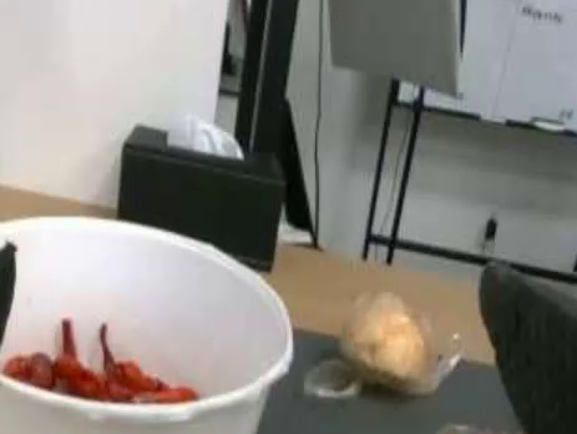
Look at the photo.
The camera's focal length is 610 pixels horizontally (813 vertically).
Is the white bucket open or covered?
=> The white bucket is open at the top, with its contents visible.
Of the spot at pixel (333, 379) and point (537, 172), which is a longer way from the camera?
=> point (537, 172)
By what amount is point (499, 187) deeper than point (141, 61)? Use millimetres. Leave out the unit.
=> 2542
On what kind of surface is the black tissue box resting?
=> The black tissue box is resting on a light brown tabletop.
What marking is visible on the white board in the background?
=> Dark printed lettering is visible near the top of the white board.
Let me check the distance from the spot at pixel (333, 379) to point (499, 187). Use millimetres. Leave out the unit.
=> 3006
